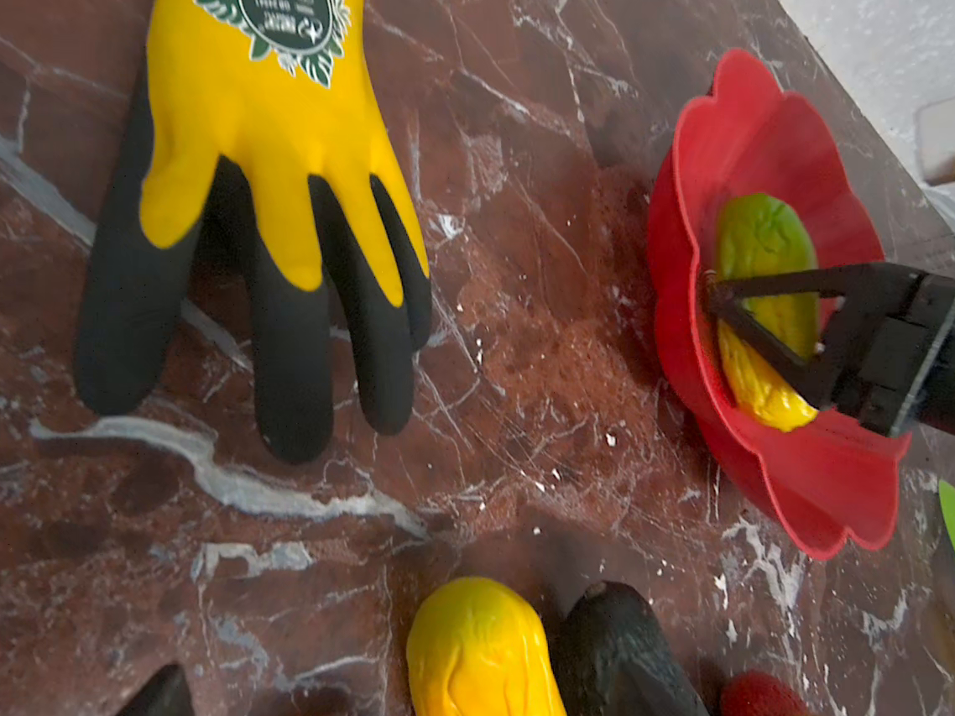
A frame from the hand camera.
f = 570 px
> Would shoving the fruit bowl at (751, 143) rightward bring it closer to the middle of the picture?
No.
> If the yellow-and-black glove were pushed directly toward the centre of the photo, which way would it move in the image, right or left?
Right.
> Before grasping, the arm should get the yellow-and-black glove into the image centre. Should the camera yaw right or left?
Left.
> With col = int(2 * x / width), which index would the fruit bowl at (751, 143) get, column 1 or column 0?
Column 1.
